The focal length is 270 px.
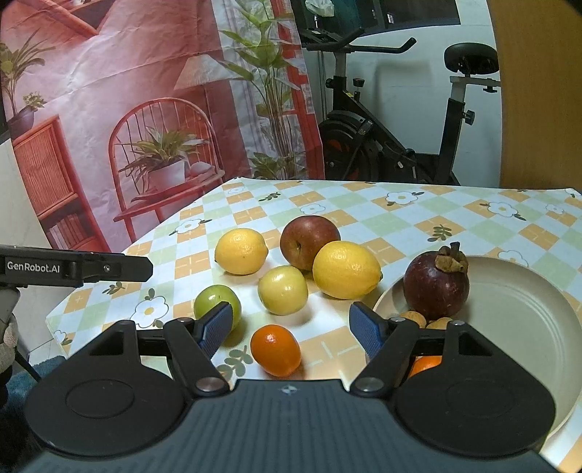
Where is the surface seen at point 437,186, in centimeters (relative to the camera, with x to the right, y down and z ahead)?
(28.2, -10.0, 45.0)

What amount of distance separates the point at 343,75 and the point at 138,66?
87.6 cm

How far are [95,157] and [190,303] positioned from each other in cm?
75.6

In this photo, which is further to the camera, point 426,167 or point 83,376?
point 426,167

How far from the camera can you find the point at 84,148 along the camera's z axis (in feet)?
2.219

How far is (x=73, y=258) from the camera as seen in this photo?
159 millimetres

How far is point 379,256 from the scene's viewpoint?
0.309 m

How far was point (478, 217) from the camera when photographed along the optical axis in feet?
1.089

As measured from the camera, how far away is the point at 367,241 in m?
0.340

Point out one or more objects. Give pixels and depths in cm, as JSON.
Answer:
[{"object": "small orange", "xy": [275, 350], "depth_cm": 18.9}, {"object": "mangosteen", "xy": [435, 285], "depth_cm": 18.1}, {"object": "red apple", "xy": [309, 241], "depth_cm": 28.0}, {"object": "green apple", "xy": [209, 298], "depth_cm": 23.4}, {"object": "printed red backdrop", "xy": [127, 109], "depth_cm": 72.4}, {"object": "pale yellow fruit", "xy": [283, 289], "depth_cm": 23.9}]

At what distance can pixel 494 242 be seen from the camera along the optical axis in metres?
0.274

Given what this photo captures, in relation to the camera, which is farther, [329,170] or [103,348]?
[329,170]

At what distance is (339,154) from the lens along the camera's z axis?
128.1cm

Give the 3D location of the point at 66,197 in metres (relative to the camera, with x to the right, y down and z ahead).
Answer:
(-0.741, -0.144, 0.681)

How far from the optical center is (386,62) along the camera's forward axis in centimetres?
109.9

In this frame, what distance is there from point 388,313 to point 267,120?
3.343ft

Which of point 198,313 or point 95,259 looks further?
point 198,313

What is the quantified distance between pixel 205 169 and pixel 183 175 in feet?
0.289
